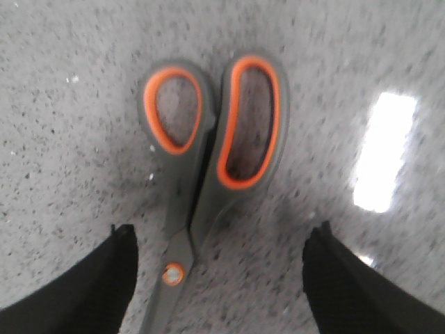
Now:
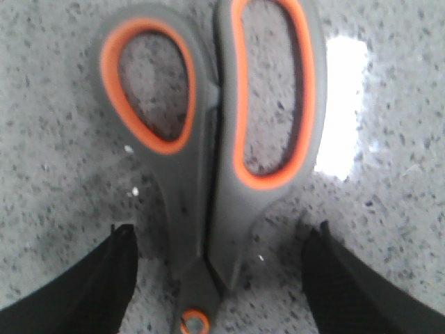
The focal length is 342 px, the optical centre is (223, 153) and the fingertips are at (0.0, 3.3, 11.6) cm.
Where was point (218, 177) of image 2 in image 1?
[206, 175]
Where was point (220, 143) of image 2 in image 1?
[211, 153]
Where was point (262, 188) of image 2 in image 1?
[233, 188]
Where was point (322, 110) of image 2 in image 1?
[282, 143]
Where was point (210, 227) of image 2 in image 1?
[195, 207]
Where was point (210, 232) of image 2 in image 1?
[194, 211]
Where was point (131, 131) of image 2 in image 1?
[155, 136]
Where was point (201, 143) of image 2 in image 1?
[198, 151]
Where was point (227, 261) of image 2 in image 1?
[201, 233]
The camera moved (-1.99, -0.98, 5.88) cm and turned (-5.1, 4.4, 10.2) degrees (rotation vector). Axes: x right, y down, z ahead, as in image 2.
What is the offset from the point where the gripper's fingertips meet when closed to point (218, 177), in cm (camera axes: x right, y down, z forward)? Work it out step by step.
Match in image 1: (206, 175)
Lens distortion: small
With the camera's turn undone = (206, 175) rotated by (5.1, -4.4, -10.2) degrees = (181, 150)
Disparity in x = 181 - 218 = -37 px
Pixels from centre = 181 - 223 = -42 px
Depth = (focal length * move right - pixels from centre * move ahead) / disparity = (342 * (-1.99) - (-42) * 5.88) / (-37) = (-680.58 - (-246.96)) / (-37) = -433.62 / (-37) = 11.7 cm
Right of the camera = (x - centre x) * depth / focal length = (218 - 223) * 11.7 / 342 = -0.2 cm
Down from the camera = (y - centre y) * depth / focal length = (177 - 153) * 11.7 / 342 = 0.8 cm
Offset = (right, down, depth) - fingertips = (-0.2, 0.8, 11.7) - (0.0, 3.3, 11.6) = (-0.2, -2.5, 0.1) cm
If I closed now, would that point be between the fingertips? no
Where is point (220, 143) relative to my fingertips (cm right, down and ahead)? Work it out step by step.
Match in image 1: (211, 153)
Lens distortion: small
With the camera's turn undone = (211, 153) rotated by (5.1, -4.4, -10.2) degrees = (182, 127)
Disparity in x = 182 - 220 = -38 px
Pixels from centre = 182 - 223 = -41 px
Depth = (focal length * move right - pixels from centre * move ahead) / disparity = (342 * (-1.99) - (-41) * 5.88) / (-38) = (-680.58 - (-241.08)) / (-38) = -439.5 / (-38) = 11.6 cm
Right of the camera = (x - centre x) * depth / focal length = (220 - 223) * 11.6 / 342 = -0.1 cm
Down from the camera = (y - centre y) * depth / focal length = (143 - 153) * 11.6 / 342 = -0.3 cm
Offset = (right, down, depth) - fingertips = (-0.1, -0.3, 11.6) - (0.0, 3.3, 11.6) = (-0.1, -3.6, 0.0) cm
If I closed now, would that point be between the fingertips? no
